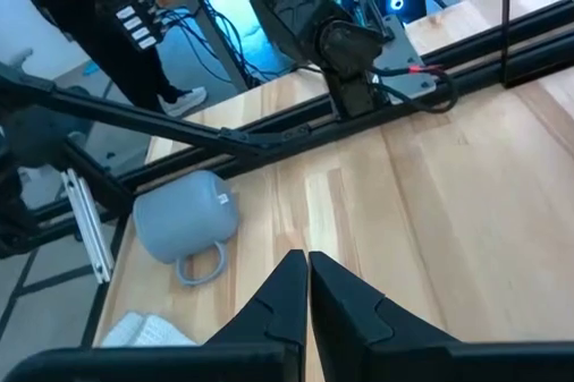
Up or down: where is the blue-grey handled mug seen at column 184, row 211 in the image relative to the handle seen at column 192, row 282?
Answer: up
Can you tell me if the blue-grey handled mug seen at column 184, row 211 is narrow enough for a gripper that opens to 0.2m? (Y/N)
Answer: Y
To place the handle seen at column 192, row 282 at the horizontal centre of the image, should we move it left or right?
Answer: right
